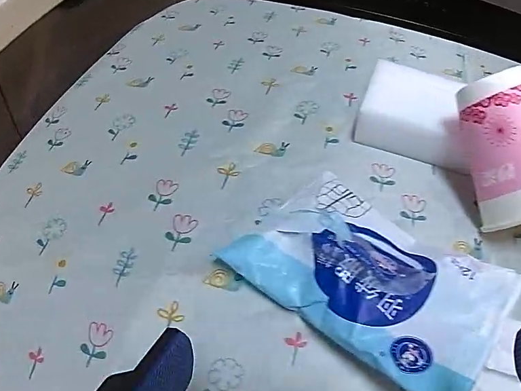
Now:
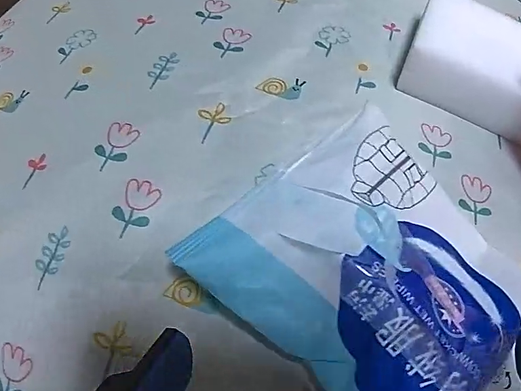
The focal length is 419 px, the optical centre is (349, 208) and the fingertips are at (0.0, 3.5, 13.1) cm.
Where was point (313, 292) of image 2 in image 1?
[299, 263]
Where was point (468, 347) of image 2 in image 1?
[398, 278]
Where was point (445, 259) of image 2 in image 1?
[381, 245]
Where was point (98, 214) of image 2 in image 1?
[155, 237]
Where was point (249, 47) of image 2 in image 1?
[248, 123]
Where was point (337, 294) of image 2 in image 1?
[312, 258]
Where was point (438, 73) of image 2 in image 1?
[379, 127]
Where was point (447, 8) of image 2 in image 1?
[384, 77]
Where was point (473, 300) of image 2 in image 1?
[402, 262]
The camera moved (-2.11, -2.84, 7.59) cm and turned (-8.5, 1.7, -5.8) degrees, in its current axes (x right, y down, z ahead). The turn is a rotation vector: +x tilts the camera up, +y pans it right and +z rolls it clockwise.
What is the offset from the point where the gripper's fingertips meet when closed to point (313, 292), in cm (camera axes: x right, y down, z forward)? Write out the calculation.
Same point in image 1: (299, 263)
Lens distortion: small
With the camera's turn undone = (299, 263) rotated by (8.5, -1.7, 5.8) degrees = (285, 195)
Disparity in y = 195 − 292 = -97 px
Pixels from centre = 195 − 208 = -13 px
Depth = (focal length × move down − pixels from centre × move ahead) ÷ disparity = (419 × (-2.84) − (-13) × 7.59) ÷ (-97) = (-1189.96 − (-98.67)) ÷ (-97) = -1091.29 ÷ (-97) = 11.3 cm
Right of the camera = (x − centre x) × depth ÷ focal length = (313 − 349) × 11.3 ÷ 419 = -1.0 cm
Down from the camera = (y − centre y) × depth ÷ focal length = (292 − 208) × 11.3 ÷ 419 = 2.3 cm
From the fingertips = (right, down, depth) − fingertips = (-1.0, 2.3, 11.3) − (0.0, 3.5, 13.1) = (-1.0, -1.2, -1.8) cm
Between the fingers? maybe
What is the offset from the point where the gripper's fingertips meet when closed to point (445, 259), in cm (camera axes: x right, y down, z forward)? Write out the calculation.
Same point in image 1: (381, 245)
Lens distortion: small
With the camera's turn undone = (381, 245) rotated by (8.5, -1.7, 5.8) degrees = (368, 185)
Disparity in x = 368 − 445 = -77 px
Pixels from centre = 368 − 349 = 19 px
Depth = (focal length × move right − pixels from centre × move ahead) ÷ disparity = (419 × (-2.11) − 19 × 7.59) ÷ (-77) = (-884.09 − 144.21) ÷ (-77) = -1028.3 ÷ (-77) = 13.4 cm
Right of the camera = (x − centre x) × depth ÷ focal length = (445 − 349) × 13.4 ÷ 419 = 3.1 cm
Down from the camera = (y − centre y) × depth ÷ focal length = (259 − 208) × 13.4 ÷ 419 = 1.6 cm
From the fingertips = (right, down, depth) − fingertips = (3.1, 1.6, 13.4) − (0.0, 3.5, 13.1) = (3.1, -1.9, 0.3) cm
Between the fingers? maybe
